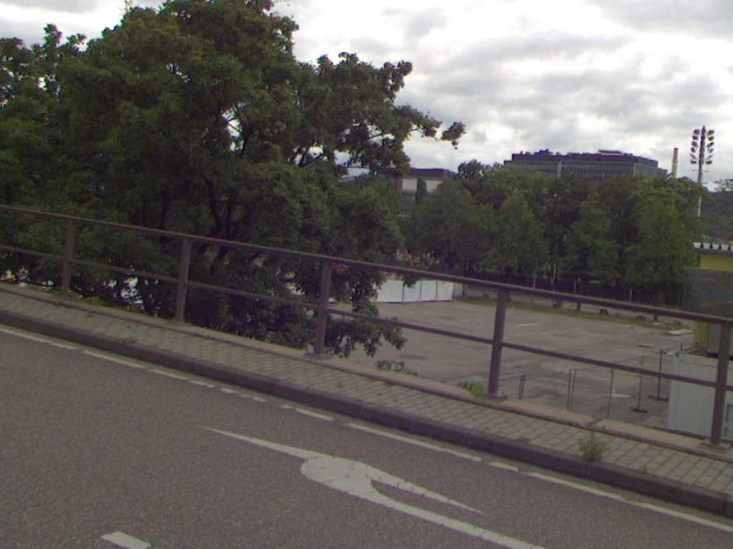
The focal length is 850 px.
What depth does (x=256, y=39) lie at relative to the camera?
1213 centimetres

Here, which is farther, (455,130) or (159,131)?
(455,130)

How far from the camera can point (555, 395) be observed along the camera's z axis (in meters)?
32.5

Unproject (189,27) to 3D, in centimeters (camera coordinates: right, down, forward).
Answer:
(-250, -342, 1232)

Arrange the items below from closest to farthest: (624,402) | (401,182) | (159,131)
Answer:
1. (159,131)
2. (401,182)
3. (624,402)

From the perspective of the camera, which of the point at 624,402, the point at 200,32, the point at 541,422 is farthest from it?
the point at 624,402

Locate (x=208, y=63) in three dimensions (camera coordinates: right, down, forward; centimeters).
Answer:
(-207, -270, 1141)

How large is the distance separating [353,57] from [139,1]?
4048mm

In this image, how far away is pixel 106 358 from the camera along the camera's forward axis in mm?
8714

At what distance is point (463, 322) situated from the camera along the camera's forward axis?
6039 cm

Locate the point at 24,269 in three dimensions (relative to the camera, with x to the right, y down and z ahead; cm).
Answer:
(-528, -9, 1378)

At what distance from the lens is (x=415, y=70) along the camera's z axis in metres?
15.6

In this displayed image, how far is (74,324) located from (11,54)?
8.19 metres

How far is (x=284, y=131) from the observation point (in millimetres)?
11733

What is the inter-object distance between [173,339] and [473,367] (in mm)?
29665

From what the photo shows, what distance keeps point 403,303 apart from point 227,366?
6390cm

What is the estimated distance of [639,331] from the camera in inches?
2635

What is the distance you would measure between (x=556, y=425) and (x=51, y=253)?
61.6 feet

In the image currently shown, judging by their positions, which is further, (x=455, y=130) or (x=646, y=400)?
(x=646, y=400)

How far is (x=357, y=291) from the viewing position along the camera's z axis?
17183mm

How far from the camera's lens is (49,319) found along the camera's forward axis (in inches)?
391

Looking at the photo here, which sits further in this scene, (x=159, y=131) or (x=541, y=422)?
(x=541, y=422)

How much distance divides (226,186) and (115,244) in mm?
1755
